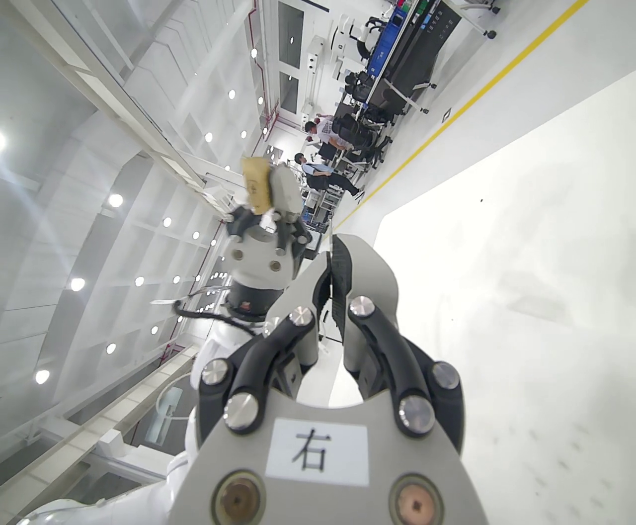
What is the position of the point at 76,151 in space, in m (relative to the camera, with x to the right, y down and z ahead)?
(-3.784, -1.429, 3.352)

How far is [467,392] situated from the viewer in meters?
0.292

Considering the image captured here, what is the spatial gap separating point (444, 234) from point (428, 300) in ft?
0.422

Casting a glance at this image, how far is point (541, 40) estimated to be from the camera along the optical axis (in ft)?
4.826

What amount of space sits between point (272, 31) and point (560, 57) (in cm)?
657.4

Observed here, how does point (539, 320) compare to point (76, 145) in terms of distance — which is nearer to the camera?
point (539, 320)

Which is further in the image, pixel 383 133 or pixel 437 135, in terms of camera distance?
pixel 383 133

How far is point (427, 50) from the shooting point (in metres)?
2.918

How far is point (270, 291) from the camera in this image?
0.279 metres

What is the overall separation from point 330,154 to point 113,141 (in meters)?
4.047

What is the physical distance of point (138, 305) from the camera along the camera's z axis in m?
5.519

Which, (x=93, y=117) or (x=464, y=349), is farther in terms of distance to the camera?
(x=93, y=117)

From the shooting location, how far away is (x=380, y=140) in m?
5.074

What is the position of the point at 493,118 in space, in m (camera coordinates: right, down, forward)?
(1.265, -0.945, 1.744)

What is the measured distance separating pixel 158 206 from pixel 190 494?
6.533 metres

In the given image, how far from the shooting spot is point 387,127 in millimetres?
4979

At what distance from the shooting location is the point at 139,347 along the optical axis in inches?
230.16
